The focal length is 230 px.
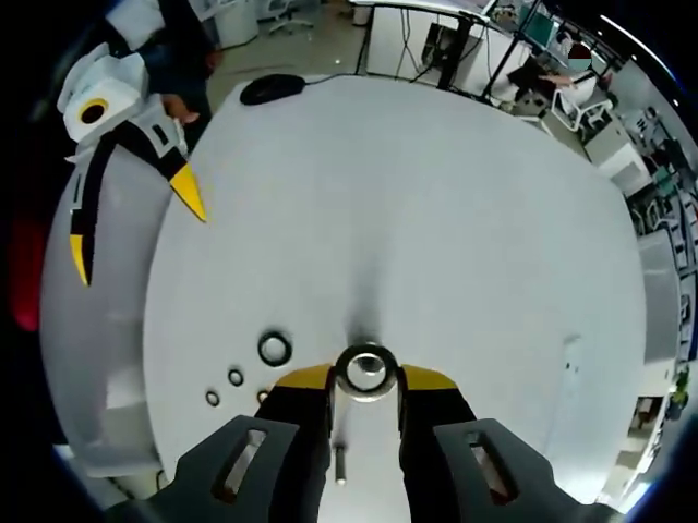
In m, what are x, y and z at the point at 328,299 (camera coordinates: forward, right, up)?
(0.222, -0.029, -0.032)

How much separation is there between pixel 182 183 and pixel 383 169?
22.0cm

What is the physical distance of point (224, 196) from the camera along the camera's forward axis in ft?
0.799

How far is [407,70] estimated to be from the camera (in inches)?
53.09

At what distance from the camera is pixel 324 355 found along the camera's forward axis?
0.680 feet

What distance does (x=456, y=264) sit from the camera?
0.240m

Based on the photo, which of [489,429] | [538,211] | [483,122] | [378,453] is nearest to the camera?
[489,429]

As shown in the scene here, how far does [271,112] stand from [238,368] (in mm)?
357

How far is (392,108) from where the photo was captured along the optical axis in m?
0.302

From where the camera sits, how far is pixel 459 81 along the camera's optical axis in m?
1.321

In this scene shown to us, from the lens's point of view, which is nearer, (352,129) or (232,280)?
(232,280)

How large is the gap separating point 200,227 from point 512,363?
0.411 meters

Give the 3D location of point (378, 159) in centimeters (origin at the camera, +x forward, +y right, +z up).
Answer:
(26.9, 2.6, 13.4)

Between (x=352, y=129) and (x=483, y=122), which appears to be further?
(x=483, y=122)

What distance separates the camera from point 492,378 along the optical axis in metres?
0.209

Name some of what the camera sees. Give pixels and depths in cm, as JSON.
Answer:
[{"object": "large washer", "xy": [341, 372], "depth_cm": 12.0}]

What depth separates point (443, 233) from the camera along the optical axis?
0.248 metres

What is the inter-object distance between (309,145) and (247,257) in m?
0.164
